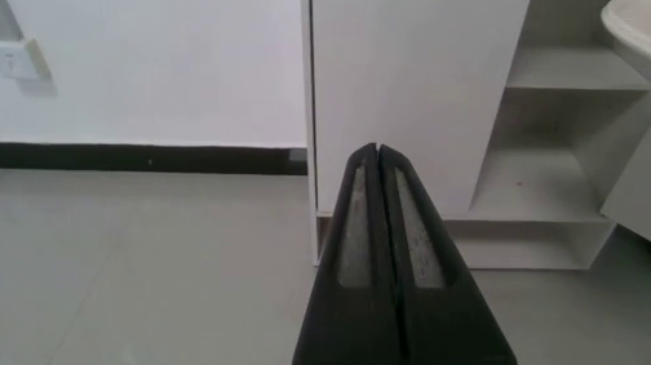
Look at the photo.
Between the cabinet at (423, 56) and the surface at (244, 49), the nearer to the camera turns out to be the cabinet at (423, 56).
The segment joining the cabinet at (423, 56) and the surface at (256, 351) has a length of 450 mm.
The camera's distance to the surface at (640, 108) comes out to 531 mm.
